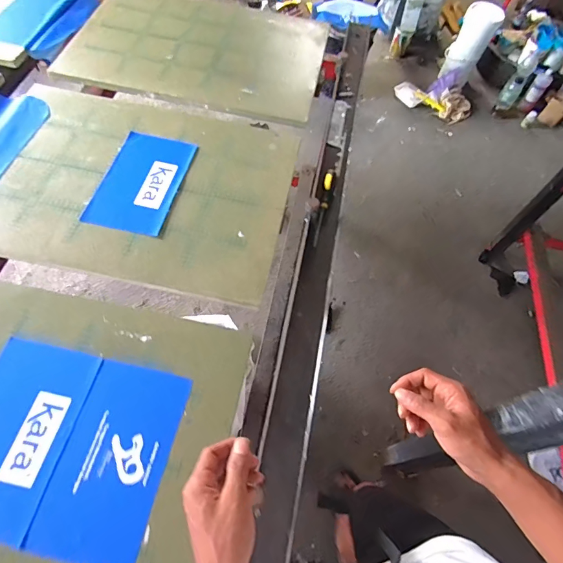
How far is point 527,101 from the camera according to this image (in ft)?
6.83

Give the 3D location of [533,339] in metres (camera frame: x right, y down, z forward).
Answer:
(1.057, 0.243, 1.601)

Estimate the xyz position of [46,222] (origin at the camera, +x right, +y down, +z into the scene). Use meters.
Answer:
(-0.447, -0.111, 0.725)

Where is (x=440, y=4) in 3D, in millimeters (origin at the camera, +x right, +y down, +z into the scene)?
(885, -1541, 2128)

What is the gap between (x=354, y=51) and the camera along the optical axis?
105.0cm

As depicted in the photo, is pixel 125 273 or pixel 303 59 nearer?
pixel 125 273

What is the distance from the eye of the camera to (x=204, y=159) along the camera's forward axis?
831 millimetres

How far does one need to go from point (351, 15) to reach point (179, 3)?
111.0 centimetres

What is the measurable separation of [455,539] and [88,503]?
50.9 cm

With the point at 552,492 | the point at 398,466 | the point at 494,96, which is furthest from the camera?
the point at 494,96

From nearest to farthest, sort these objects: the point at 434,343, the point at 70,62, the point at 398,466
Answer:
the point at 70,62
the point at 398,466
the point at 434,343

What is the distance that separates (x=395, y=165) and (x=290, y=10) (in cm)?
132.3

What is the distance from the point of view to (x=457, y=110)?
213.2 cm

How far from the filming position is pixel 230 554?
33.8 cm

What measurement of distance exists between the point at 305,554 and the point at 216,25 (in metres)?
1.56

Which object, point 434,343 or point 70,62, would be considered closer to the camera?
point 70,62

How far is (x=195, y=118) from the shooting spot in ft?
2.92

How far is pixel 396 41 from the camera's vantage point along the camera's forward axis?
2257 mm

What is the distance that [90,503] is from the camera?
1.697ft

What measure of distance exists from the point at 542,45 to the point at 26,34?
225.0 cm

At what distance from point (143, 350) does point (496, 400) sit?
1.41m

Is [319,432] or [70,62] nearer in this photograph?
[70,62]

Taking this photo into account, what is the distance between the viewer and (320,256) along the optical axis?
73.4 centimetres
